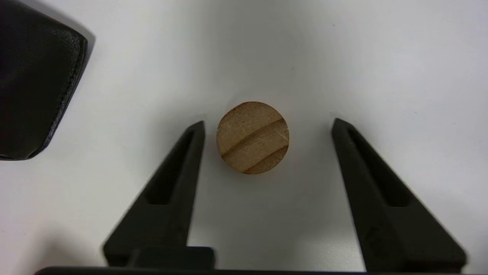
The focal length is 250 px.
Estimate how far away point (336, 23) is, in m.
0.139
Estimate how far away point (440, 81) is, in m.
0.133
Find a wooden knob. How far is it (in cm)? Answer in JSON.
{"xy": [253, 135], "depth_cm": 11.7}
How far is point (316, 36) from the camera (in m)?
0.139
